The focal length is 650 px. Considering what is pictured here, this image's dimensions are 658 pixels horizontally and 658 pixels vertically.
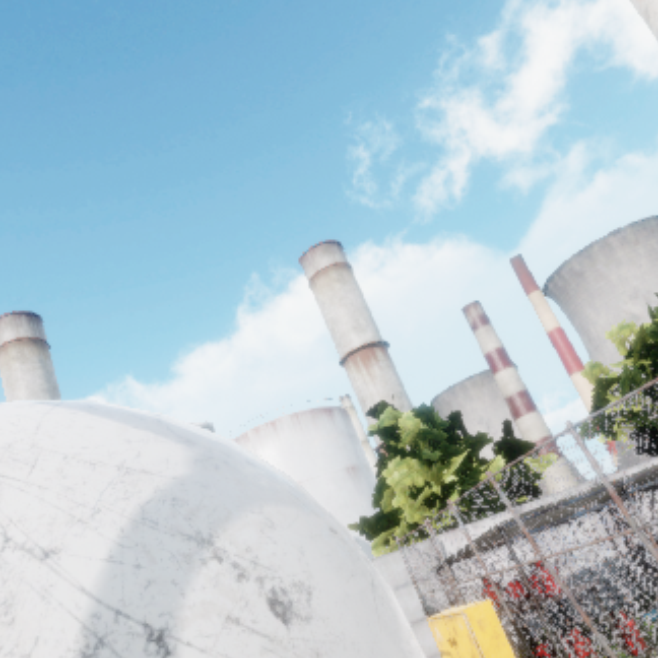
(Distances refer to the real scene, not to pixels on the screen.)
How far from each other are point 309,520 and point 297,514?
0.07m

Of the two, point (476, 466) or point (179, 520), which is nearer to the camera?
point (179, 520)

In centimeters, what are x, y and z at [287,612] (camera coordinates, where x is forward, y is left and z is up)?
(193, 13, -89)

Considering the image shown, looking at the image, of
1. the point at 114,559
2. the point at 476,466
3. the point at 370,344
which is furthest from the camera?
the point at 370,344

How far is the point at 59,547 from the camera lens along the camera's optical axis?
1749mm

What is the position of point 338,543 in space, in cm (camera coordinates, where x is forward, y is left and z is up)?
(247, -3, -85)

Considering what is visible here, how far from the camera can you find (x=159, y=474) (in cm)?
216

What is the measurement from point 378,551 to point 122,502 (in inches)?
776

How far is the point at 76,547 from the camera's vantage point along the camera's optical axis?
1.76m

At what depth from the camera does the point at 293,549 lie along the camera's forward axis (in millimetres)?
2181

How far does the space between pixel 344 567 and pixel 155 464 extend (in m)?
0.80

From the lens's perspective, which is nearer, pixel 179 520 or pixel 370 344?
pixel 179 520

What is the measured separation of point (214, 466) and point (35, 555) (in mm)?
778

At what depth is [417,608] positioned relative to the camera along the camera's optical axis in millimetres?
16992

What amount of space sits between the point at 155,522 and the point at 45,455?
0.47 m

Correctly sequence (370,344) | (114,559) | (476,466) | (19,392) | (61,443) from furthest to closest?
(370,344) > (19,392) > (476,466) > (61,443) > (114,559)

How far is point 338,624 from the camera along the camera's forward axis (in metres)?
2.05

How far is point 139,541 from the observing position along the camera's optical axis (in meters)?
1.85

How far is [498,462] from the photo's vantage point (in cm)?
2054

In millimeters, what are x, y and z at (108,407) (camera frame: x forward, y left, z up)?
(2671, 941, -348)

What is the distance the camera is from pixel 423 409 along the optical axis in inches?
888

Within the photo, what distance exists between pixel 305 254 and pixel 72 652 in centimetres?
7803
